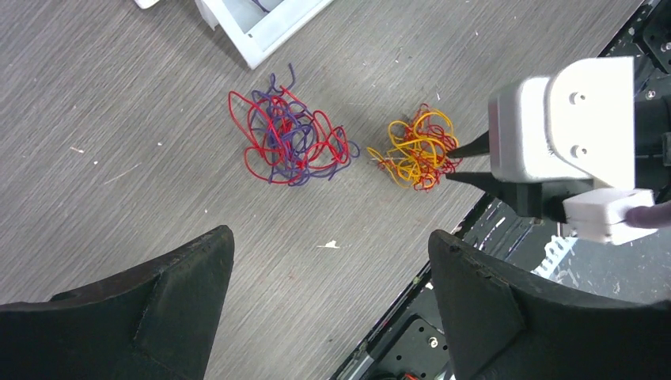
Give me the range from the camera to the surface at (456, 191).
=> 14.8 inches
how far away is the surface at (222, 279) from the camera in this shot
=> 5.3 inches
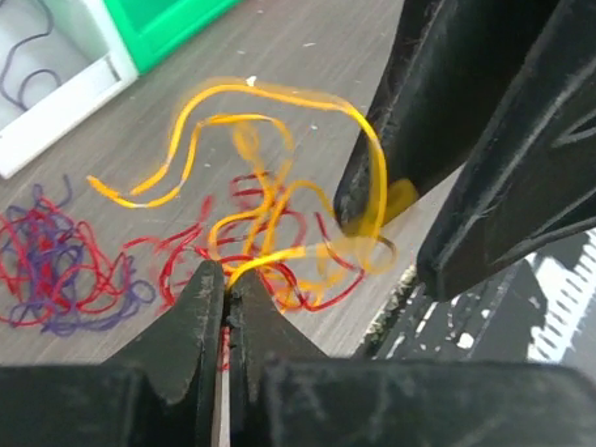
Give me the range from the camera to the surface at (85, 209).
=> 15.4 inches
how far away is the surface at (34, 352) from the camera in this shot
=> 14.2 inches
